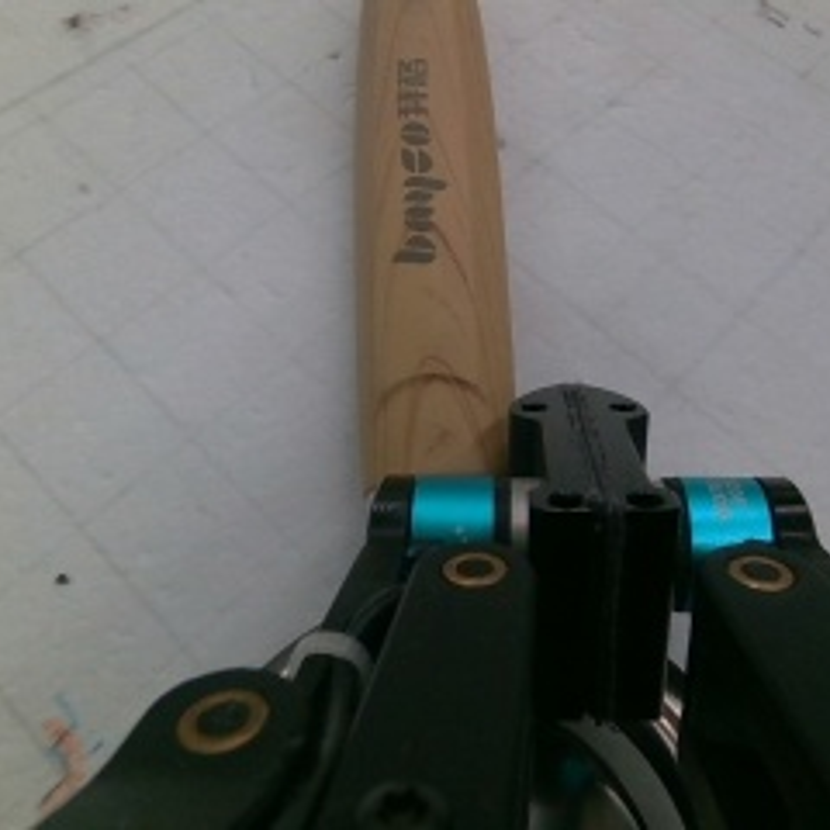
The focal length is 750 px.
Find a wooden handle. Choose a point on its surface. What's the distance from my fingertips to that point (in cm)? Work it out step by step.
Where the fingertips would meet: pixel (562, 464), depth ≈ 11.4 cm
Wooden handle: pixel (430, 198), depth ≈ 11.4 cm
Forward = object depth - fingertip depth = 11.4 - 11.4 = 0.0 cm
Right of the fingertips ≈ -2.0 cm
Down from the fingertips ≈ -4.0 cm
Distance = √(forward² + right² + down²) = √(0.0² + (-2.0)² + (-4.0)²) = 4.5 cm
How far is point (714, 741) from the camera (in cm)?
6.7
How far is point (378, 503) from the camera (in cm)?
7.9
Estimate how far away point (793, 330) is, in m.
0.13
